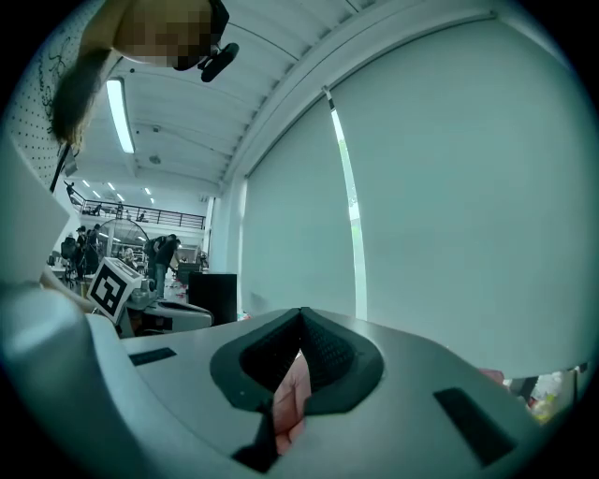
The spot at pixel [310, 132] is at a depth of 103 cm.
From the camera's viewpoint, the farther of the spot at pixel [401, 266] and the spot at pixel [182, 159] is the spot at pixel [182, 159].
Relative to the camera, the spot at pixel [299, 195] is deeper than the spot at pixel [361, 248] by 41 cm.
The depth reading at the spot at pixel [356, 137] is 70 cm.
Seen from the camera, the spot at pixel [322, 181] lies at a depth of 88 cm.
